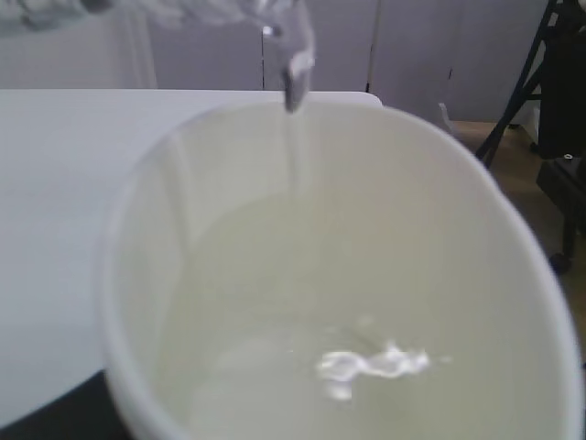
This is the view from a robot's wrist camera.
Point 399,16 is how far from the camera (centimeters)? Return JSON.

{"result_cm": 150.1}

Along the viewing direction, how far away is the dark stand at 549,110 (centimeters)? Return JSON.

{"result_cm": 127.8}

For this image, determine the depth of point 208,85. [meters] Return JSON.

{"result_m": 1.537}

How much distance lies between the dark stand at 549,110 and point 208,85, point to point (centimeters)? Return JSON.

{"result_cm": 105.2}

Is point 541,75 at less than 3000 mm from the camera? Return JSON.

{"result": true}

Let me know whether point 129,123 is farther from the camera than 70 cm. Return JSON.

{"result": false}

